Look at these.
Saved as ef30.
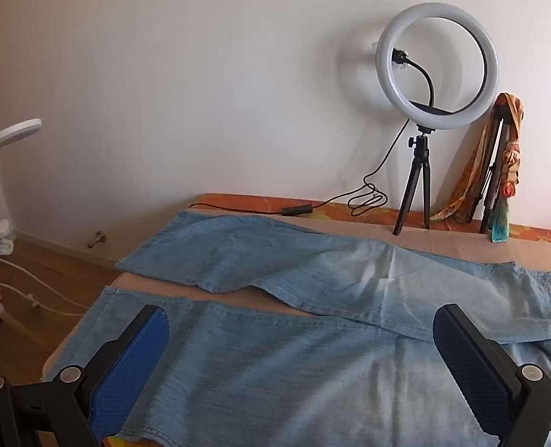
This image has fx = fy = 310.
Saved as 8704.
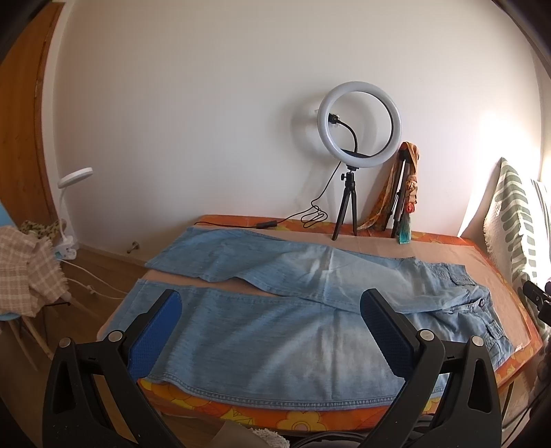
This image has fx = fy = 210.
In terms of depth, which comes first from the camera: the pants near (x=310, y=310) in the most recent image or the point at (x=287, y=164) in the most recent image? The pants near (x=310, y=310) in the most recent image.
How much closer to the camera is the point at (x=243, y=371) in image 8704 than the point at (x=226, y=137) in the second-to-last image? 18.4 inches.
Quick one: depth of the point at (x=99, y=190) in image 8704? 33.0 inches.
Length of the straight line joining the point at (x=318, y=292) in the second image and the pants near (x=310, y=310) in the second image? 1.9 inches.
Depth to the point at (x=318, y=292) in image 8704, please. 16.8 inches.
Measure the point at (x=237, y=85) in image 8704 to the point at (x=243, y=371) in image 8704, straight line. 29.6 inches.
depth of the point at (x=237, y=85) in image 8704 22.4 inches.
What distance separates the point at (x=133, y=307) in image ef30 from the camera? 17.4 inches.
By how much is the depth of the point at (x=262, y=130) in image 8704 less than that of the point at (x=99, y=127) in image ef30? 6.9 inches.
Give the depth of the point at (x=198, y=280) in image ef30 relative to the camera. 19.5 inches.
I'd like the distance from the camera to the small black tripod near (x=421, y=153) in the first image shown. 22.4 inches.
